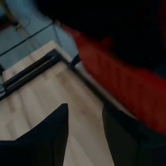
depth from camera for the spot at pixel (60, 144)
7 cm.
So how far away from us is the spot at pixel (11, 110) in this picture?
57 cm, roughly.
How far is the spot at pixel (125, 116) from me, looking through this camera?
It's about 8 cm away.
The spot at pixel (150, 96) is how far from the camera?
It's roughly 28 cm from the lens.
